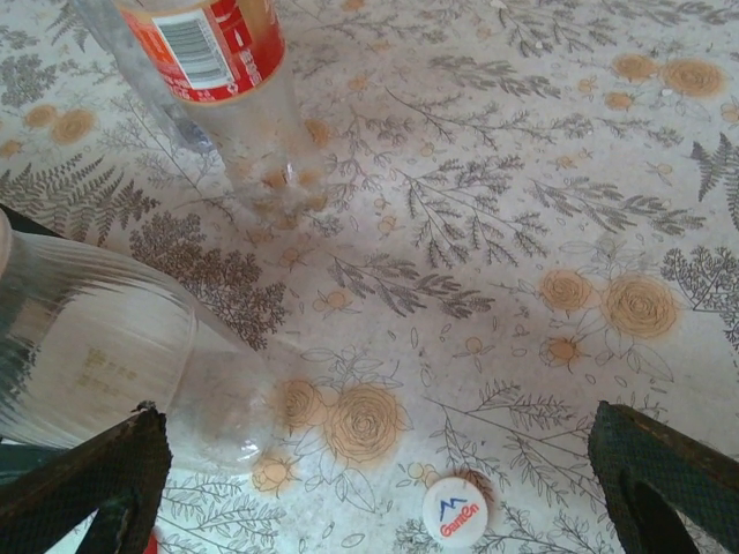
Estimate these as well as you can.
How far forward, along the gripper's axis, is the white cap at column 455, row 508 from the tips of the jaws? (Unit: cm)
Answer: 7 cm
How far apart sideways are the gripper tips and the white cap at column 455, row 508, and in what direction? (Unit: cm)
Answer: right by 4 cm
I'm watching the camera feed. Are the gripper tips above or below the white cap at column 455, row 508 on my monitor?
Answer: above
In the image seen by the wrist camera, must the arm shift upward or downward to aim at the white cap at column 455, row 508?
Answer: down
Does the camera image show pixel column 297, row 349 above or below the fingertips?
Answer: above
